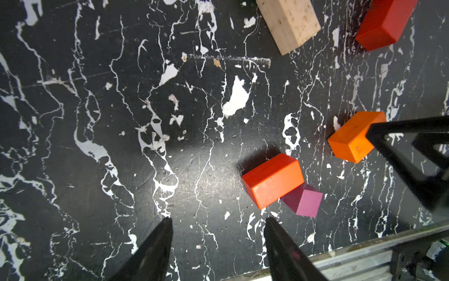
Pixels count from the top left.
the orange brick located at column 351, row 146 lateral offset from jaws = right 153 millimeters
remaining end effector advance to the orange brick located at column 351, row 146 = 95 millimeters
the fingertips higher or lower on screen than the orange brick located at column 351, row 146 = lower
